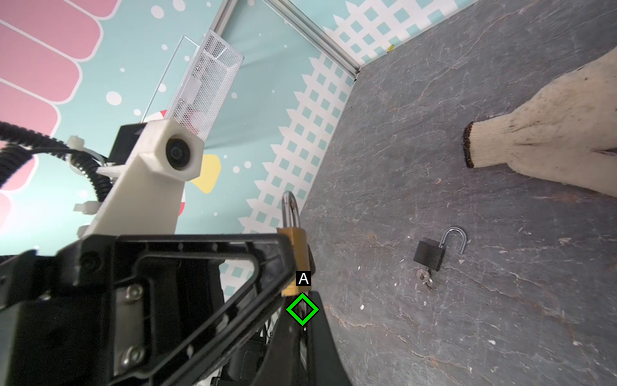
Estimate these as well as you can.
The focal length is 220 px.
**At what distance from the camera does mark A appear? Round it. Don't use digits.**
eight centimetres

